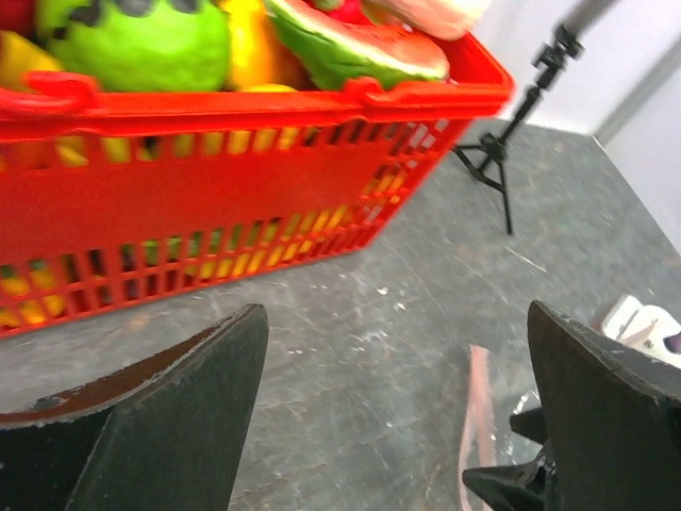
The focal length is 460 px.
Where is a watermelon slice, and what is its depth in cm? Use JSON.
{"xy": [343, 50], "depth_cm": 26.2}
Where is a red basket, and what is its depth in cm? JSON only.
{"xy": [193, 197], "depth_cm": 28.4}
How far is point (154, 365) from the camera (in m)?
0.10
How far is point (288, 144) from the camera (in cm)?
28.7
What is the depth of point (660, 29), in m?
0.80
